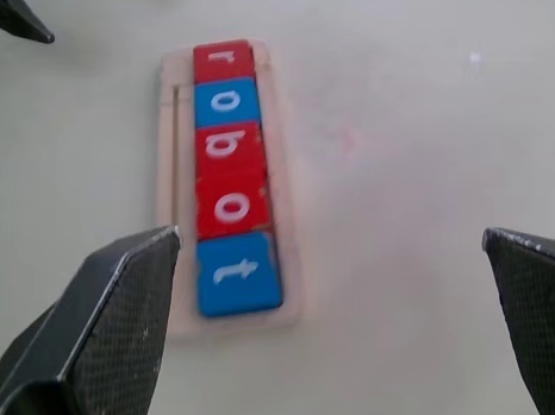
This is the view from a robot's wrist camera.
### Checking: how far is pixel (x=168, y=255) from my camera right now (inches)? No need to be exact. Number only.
4

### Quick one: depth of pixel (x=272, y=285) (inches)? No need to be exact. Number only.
7

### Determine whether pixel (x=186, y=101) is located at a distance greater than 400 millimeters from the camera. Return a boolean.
false

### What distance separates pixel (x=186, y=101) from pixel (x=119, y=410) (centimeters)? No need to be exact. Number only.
21

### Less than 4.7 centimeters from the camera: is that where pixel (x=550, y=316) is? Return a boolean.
false

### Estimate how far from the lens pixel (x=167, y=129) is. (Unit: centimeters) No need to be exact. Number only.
25

